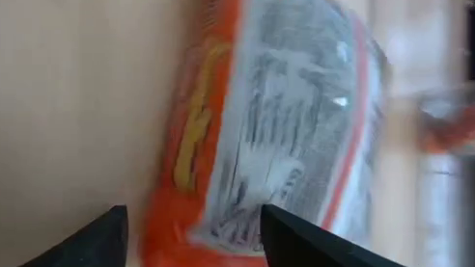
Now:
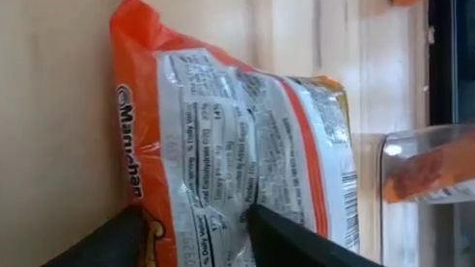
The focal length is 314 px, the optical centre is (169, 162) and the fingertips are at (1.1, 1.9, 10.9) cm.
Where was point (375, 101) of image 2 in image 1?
[415, 67]
